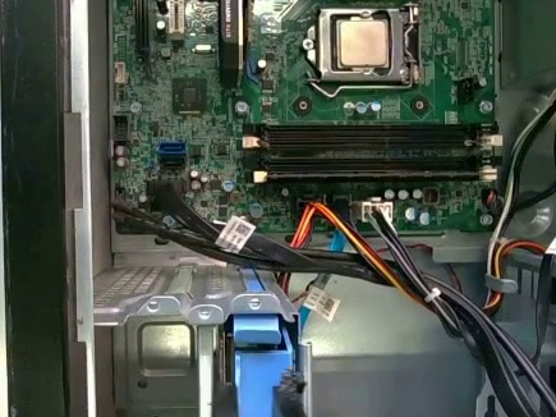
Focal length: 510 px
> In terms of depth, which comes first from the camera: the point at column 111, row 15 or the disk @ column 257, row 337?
disk @ column 257, row 337
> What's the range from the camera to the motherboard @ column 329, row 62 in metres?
0.322
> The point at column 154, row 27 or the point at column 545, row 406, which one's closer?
point at column 545, row 406
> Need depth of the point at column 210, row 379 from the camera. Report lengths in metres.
0.184
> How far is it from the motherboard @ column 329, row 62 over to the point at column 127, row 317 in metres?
0.214
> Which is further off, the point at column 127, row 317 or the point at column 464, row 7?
point at column 464, row 7
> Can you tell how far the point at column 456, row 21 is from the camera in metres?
0.337
